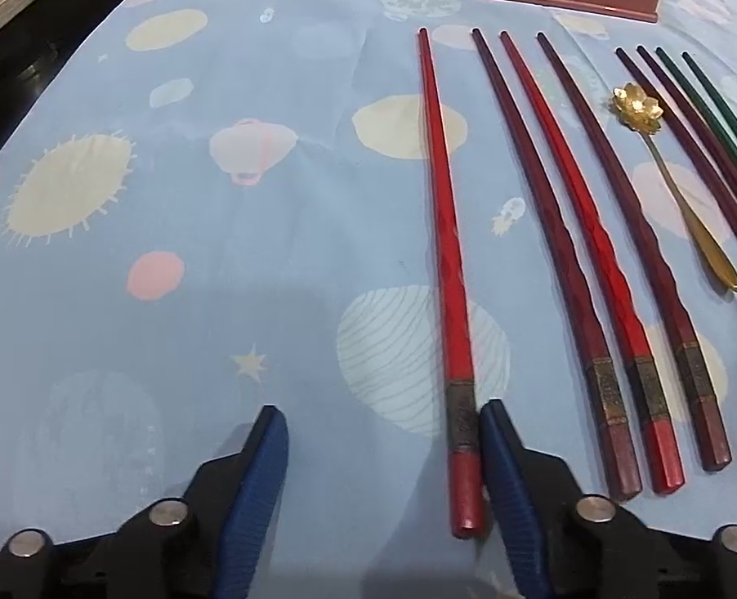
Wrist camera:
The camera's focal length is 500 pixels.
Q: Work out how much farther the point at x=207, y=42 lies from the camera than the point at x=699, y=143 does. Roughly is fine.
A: 5 cm
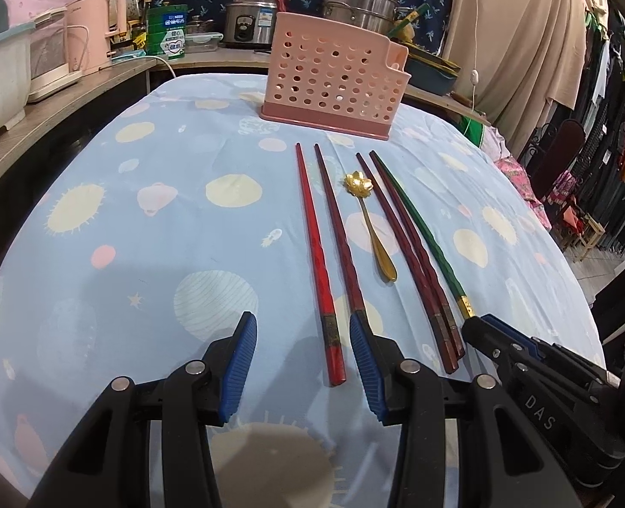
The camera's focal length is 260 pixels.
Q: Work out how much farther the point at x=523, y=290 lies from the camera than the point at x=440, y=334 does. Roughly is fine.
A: 5 cm
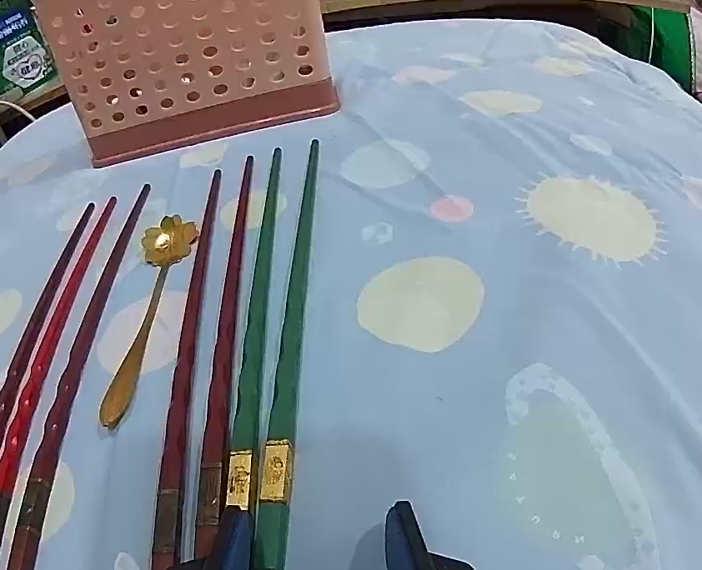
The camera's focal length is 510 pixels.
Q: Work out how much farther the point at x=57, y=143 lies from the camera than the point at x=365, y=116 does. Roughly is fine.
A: 10 cm
